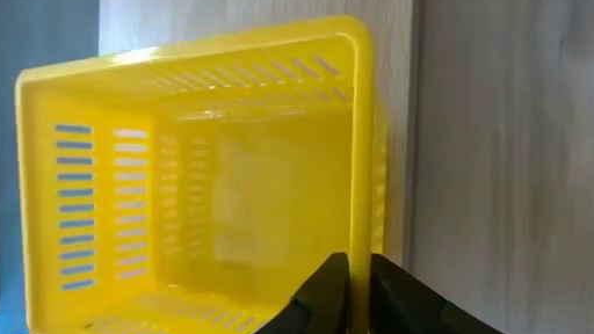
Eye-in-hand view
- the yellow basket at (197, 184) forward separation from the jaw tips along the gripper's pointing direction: 3.8in
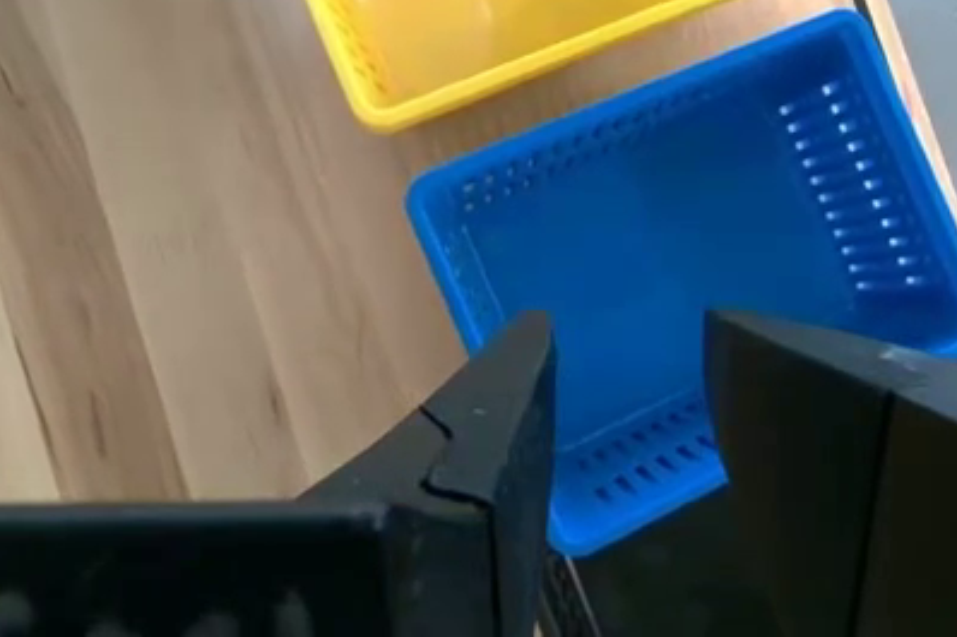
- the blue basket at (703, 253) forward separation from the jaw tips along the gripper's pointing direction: 8.0in
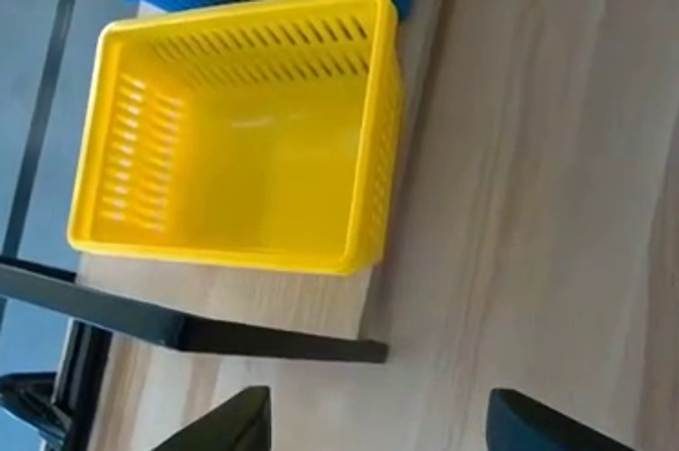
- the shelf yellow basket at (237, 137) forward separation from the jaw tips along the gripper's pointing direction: 10.1in
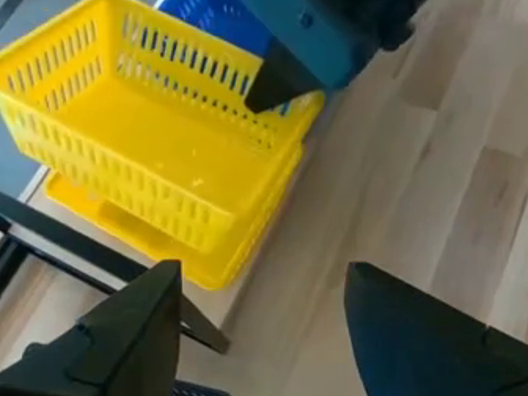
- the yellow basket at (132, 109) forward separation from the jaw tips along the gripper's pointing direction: 11.3in
